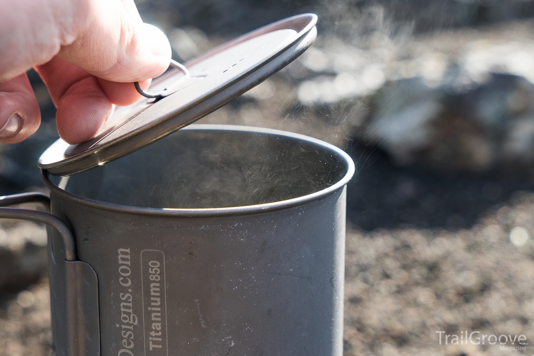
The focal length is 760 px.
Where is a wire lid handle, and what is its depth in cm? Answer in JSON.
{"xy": [161, 93], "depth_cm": 26.0}
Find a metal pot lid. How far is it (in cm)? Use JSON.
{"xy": [187, 95], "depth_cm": 23.5}
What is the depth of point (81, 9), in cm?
20.9
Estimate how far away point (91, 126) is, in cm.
26.0
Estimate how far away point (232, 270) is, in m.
0.225
